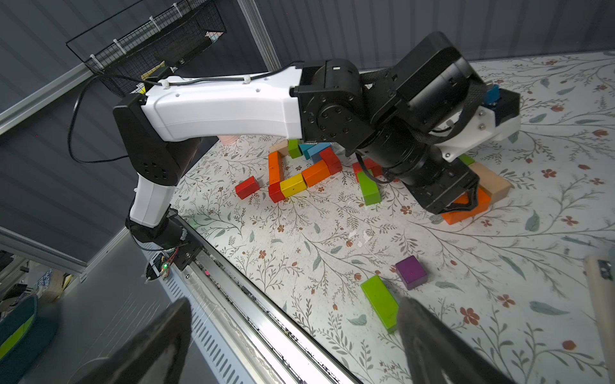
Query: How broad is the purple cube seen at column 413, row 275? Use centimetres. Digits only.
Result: 3.2
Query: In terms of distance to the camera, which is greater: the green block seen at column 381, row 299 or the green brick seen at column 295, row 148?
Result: green brick
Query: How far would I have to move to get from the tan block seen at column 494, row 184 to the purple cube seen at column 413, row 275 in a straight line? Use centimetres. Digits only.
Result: 18.3
